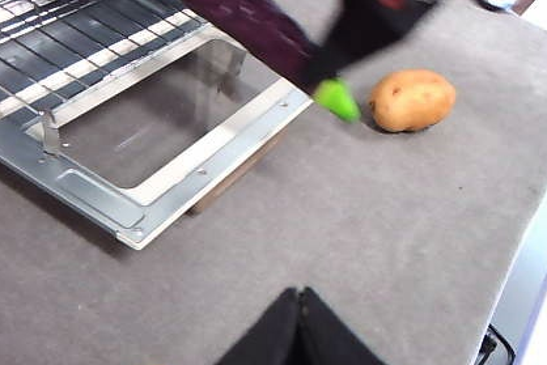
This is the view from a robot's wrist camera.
<question>Which of the two gets the smaller horizontal pixel coordinate, the potato or the eggplant?</question>
<answer>The eggplant.</answer>
<question>After the wrist spins the camera half a turn around its viewing axis, where would the potato be relative to the eggplant: left or right?</question>
<answer>Left.</answer>
